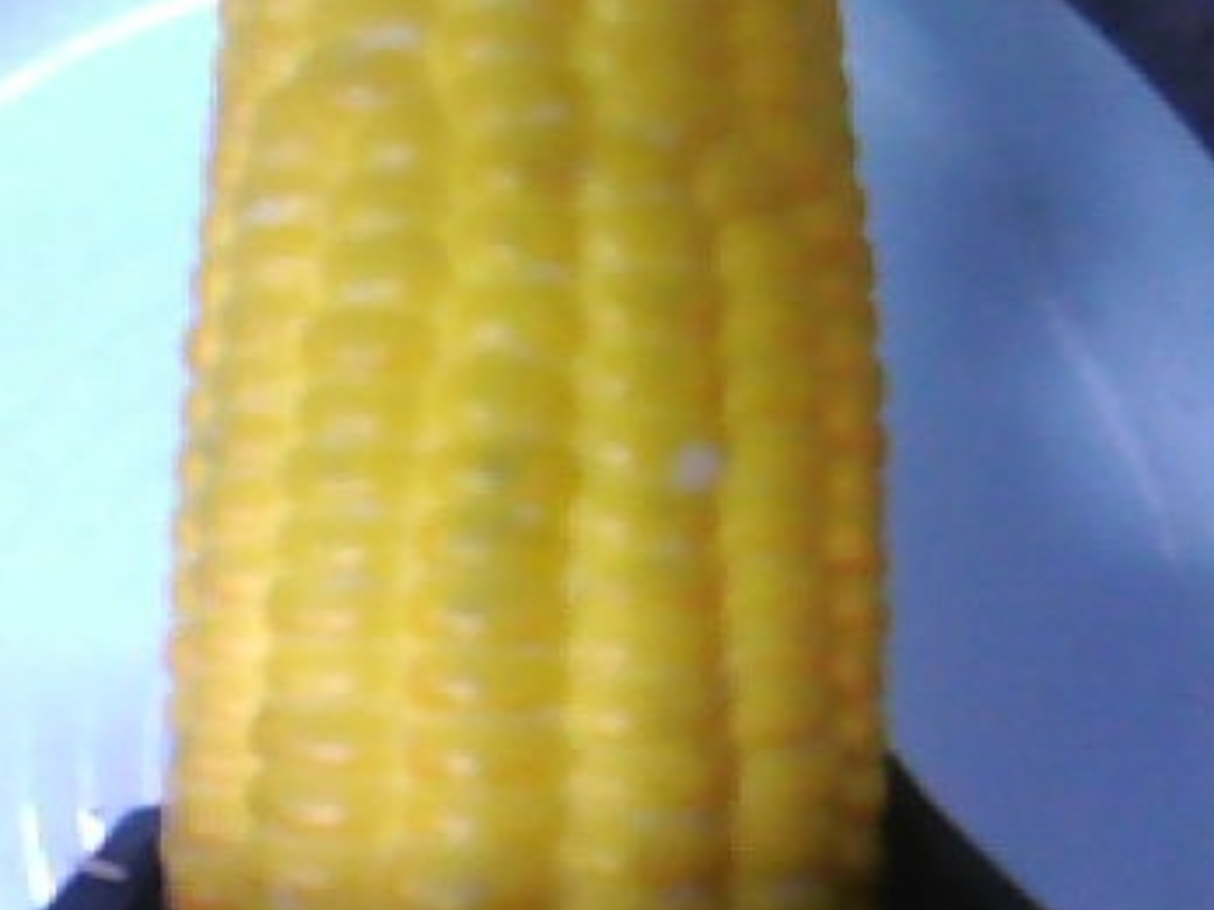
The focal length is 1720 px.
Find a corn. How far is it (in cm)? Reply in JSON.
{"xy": [530, 638], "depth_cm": 8.5}
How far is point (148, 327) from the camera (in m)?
0.176
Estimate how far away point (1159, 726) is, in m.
0.151
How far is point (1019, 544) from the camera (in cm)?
15.6
